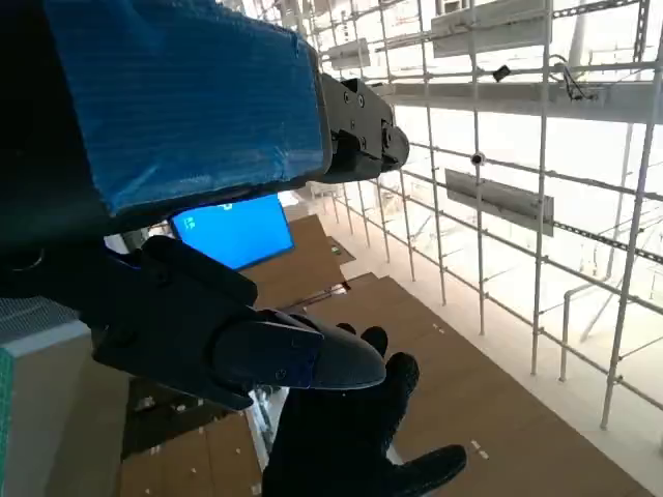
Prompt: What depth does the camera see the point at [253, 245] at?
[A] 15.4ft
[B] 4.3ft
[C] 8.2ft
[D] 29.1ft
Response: [B]

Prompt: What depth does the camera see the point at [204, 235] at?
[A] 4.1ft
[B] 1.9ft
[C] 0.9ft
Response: [A]

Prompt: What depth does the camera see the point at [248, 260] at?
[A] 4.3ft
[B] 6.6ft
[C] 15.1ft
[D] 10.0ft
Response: [A]

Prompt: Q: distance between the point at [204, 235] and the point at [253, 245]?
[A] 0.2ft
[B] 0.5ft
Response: [B]

